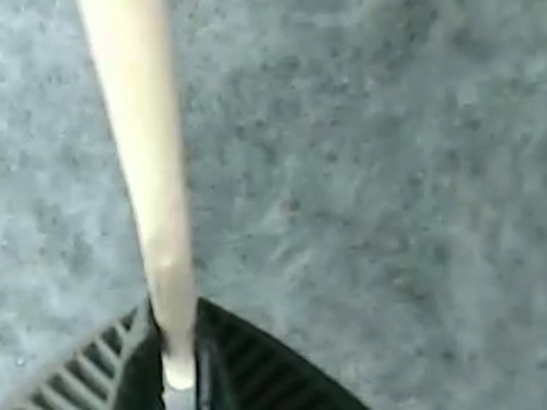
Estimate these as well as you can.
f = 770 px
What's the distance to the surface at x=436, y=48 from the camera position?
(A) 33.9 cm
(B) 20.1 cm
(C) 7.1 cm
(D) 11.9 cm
(D) 11.9 cm
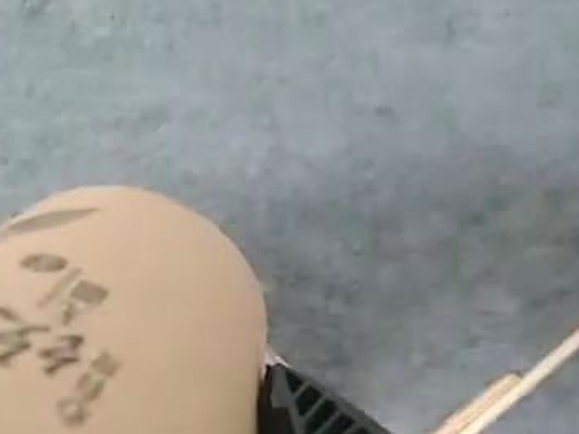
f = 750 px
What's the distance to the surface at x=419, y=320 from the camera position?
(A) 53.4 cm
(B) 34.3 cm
(B) 34.3 cm
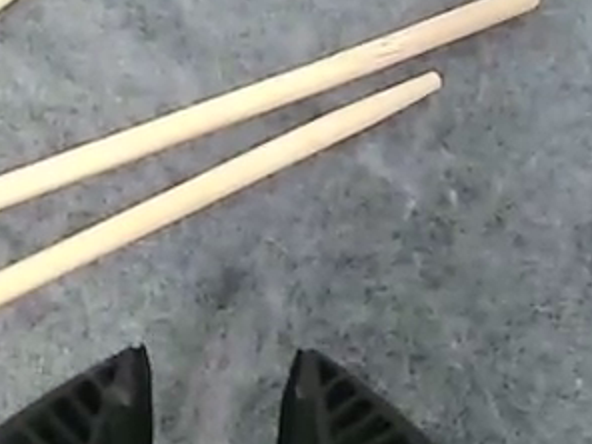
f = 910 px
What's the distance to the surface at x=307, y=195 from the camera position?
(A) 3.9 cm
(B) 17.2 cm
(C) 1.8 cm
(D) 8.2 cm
(B) 17.2 cm
